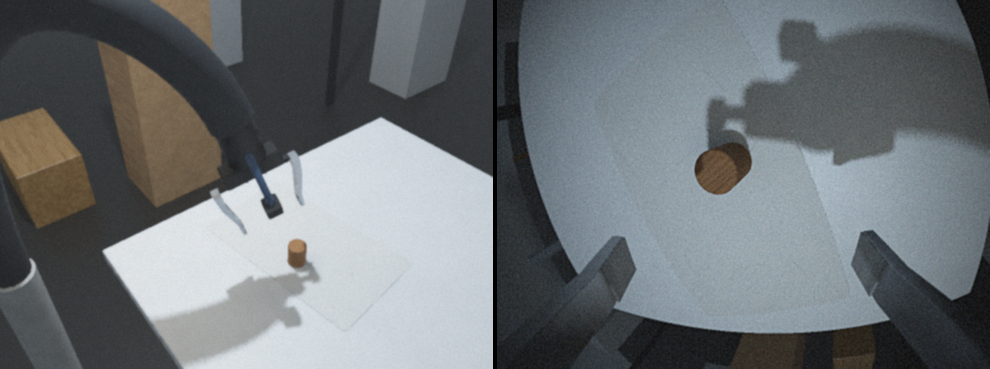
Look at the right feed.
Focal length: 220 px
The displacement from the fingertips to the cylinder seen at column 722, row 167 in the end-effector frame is 0.01 m left, 0.02 m up and 0.09 m forward.
